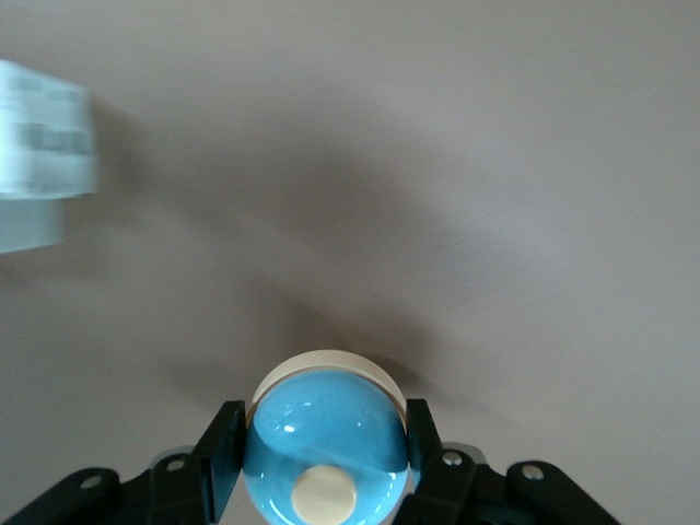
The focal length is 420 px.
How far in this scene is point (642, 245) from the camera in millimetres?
165

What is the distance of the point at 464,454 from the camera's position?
0.372 ft

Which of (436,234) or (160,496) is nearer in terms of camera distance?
(160,496)

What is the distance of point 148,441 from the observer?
191 mm

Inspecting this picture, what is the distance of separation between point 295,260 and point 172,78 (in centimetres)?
8.6

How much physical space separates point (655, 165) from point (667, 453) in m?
0.12

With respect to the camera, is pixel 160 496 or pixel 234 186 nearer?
pixel 160 496

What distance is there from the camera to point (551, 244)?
0.17 m

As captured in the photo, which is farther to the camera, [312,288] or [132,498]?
[312,288]

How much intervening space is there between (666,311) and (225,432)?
6.83 inches

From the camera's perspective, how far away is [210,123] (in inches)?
6.53

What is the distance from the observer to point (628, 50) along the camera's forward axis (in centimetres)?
15.3

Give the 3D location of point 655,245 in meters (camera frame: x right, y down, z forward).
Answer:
(0.119, -0.007, 0.165)

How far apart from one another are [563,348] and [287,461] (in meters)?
0.12

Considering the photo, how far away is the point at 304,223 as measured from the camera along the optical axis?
0.17m

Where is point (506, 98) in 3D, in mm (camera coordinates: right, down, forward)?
(58, -62, 159)

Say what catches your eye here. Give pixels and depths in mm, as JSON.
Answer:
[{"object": "glossy blue bell", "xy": [326, 438], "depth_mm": 128}]

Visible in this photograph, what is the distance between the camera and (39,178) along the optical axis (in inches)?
6.05
